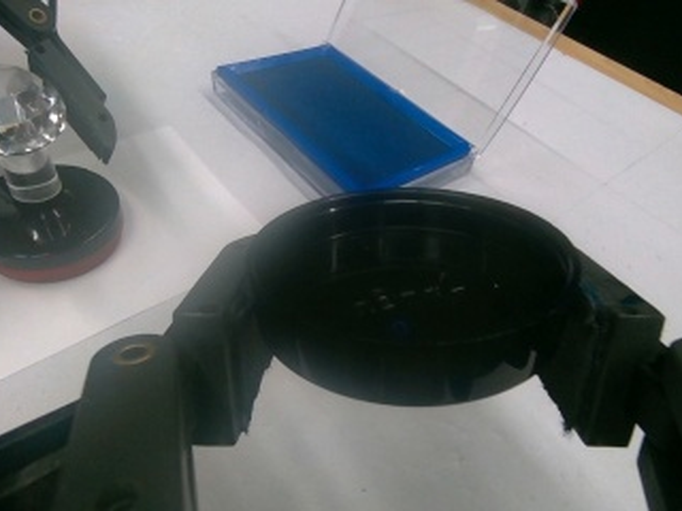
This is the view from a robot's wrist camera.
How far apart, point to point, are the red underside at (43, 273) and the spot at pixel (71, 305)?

0.015 m

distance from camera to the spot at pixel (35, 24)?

0.163 m

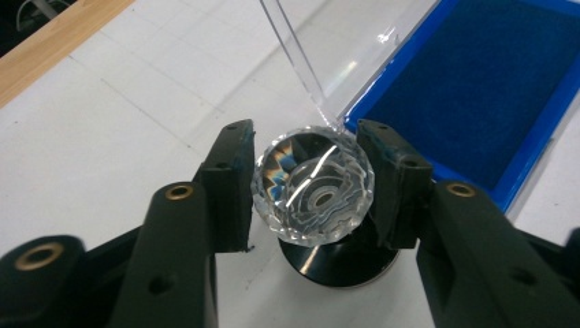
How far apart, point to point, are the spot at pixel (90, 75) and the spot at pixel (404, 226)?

0.245 m

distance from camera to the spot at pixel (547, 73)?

0.147 m

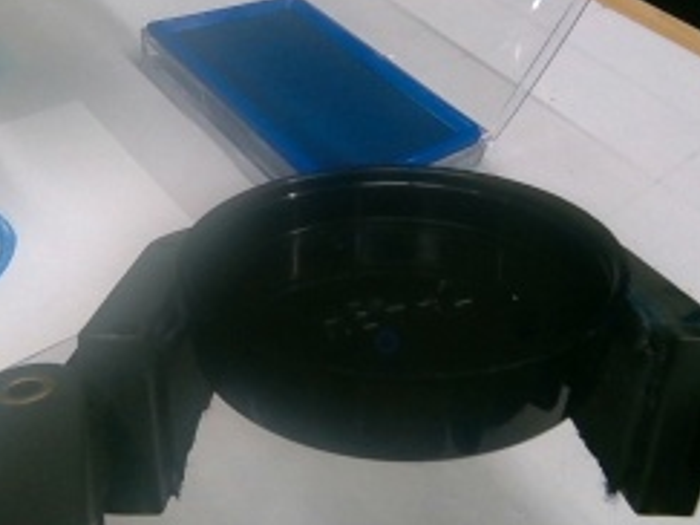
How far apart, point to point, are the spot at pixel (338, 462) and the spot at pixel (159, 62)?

0.192 m

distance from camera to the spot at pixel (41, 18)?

0.288 m

